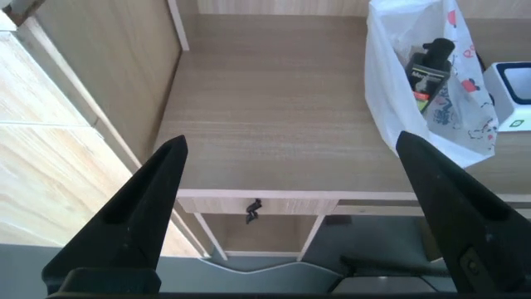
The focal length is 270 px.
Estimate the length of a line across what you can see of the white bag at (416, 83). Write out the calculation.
True size ≈ 18.6 cm
Opposite edges: (365, 83), (483, 83)
Size in the image = 483 − 365 = 118 px
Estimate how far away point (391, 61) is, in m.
0.404
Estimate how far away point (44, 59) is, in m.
0.253
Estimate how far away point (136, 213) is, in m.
0.085
